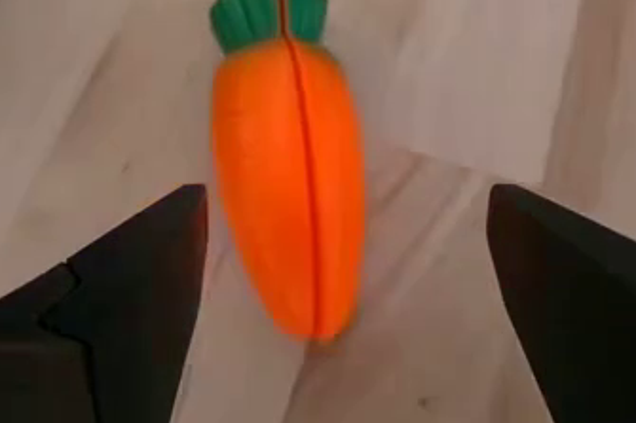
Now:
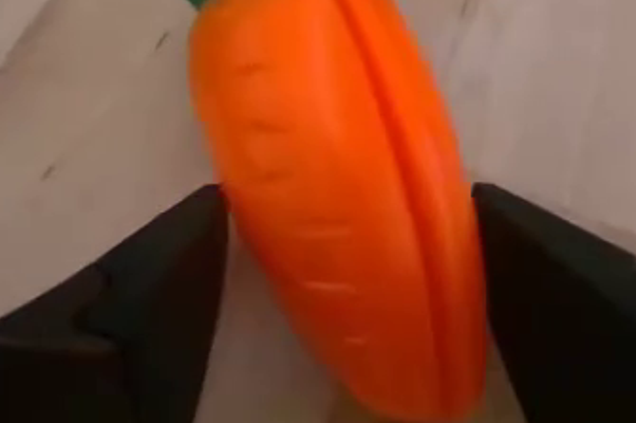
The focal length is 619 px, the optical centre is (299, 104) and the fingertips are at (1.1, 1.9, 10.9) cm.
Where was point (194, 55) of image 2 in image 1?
[213, 94]
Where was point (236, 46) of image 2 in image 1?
[235, 96]
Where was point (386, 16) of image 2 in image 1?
[327, 84]
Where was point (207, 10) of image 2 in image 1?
[228, 60]
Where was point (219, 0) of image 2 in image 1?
[232, 59]
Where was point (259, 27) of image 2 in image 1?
[248, 86]
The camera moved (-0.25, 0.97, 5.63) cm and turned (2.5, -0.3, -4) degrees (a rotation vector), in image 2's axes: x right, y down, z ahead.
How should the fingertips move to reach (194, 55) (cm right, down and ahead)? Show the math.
In image 1: (213, 94)
Lens distortion: small
Corrected for the turn = (213, 94) rotated by (-2.5, 0.3, 4) degrees = (216, 115)
Disparity in y = 115 - 55 = 60 px
Pixels from centre = 115 - 104 = 11 px
Depth = (focal length * move down - pixels from centre * move ahead) / disparity = (619 * 0.97 - 11 * 5.63) / 60 = (600.43 - 61.93) / 60 = 538.5 / 60 = 9.0 cm
Right of the camera = (x - centre x) * depth / focal length = (194 - 299) * 9.0 / 619 = -1.5 cm
Down from the camera = (y - centre y) * depth / focal length = (55 - 104) * 9.0 / 619 = -0.7 cm
From the fingertips = (right, down, depth) - fingertips = (-1.5, -0.7, 9.0) - (1.1, 1.9, 10.9) = (-2.6, -2.6, -1.9) cm
Would the fingertips close on that exact spot? no
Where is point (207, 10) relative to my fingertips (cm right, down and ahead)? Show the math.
In image 1: (228, 60)
Lens distortion: small
Corrected for the turn = (228, 60) rotated by (-2.5, 0.3, 4) degrees = (234, 82)
Disparity in y = 82 - 10 = 72 px
Pixels from centre = 82 - 104 = -22 px
Depth = (focal length * move down - pixels from centre * move ahead) / disparity = (619 * 0.97 - (-22) * 5.63) / 72 = (600.43 - (-123.86)) / 72 = 724.29 / 72 = 10.1 cm
Right of the camera = (x - centre x) * depth / focal length = (207 - 299) * 10.1 / 619 = -1.5 cm
Down from the camera = (y - centre y) * depth / focal length = (10 - 104) * 10.1 / 619 = -1.5 cm
From the fingertips = (right, down, depth) - fingertips = (-1.5, -1.5, 10.1) - (1.1, 1.9, 10.9) = (-2.6, -3.4, -0.8) cm
Would the fingertips close on that exact spot? no
